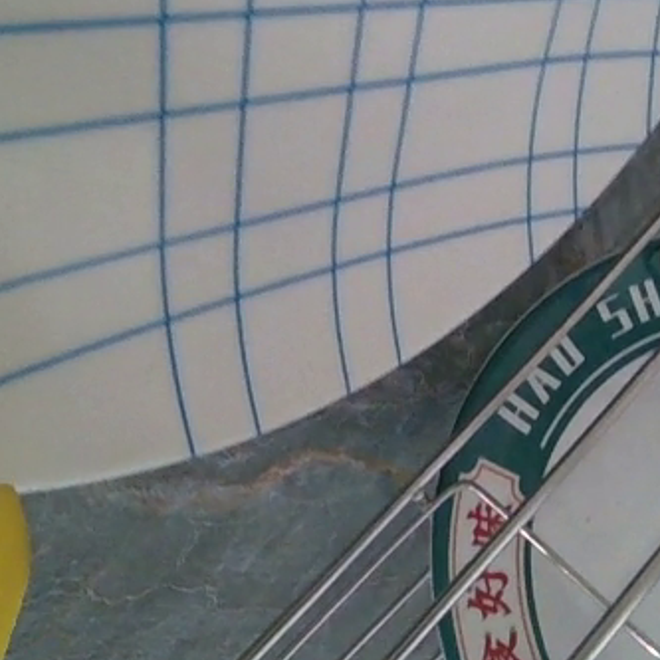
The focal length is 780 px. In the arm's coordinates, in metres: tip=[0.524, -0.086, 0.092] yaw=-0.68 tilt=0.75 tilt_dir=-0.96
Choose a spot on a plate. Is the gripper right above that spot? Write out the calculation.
Plate: at (522, 621)
Spot straight below the gripper: (178, 362)
Error right in the picture ~ 0.058 m
Error up in the picture ~ -0.102 m
Picture right, in the arm's axes = (cos(yaw), sin(yaw)) = (cos(-0.68), sin(-0.68)) = (0.778, -0.629)
Picture up, in the arm's axes = (-sin(yaw), cos(yaw)) = (0.629, 0.778)
Move = error right * picture right + error up * picture up = 0.058 * (0.778, -0.629) + (-0.102) * (0.629, 0.778) = (-0.019, -0.116) m
Goal = tip + move = (0.524, -0.086) + (-0.019, -0.116) = (0.505, -0.202) m
Length of the move = sqrt((-0.019)**2 + (-0.116)**2) = 0.118 m
Lined up (within 0.02 m)? 0.118 >= 0.02, so no
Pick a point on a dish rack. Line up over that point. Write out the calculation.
Dish rack: at (349, 659)
Spot straight below the gripper: (178, 362)
Error right in the picture ~ 0.049 m
Error up in the picture ~ -0.199 m
Picture right, in the arm's axes = (cos(yaw), sin(yaw)) = (cos(-0.68), sin(-0.68)) = (0.778, -0.629)
Picture up, in the arm's axes = (-sin(yaw), cos(yaw)) = (0.629, 0.778)
Move = error right * picture right + error up * picture up = 0.049 * (0.778, -0.629) + (-0.199) * (0.629, 0.778) = (-0.087, -0.186) m
Goal = tip + move = (0.524, -0.086) + (-0.087, -0.186) = (0.437, -0.272) m
Length of the move = sqrt((-0.087)**2 + (-0.186)**2) = 0.205 m
Already lined up (within 0.02 m)? 0.205 >= 0.02, so no
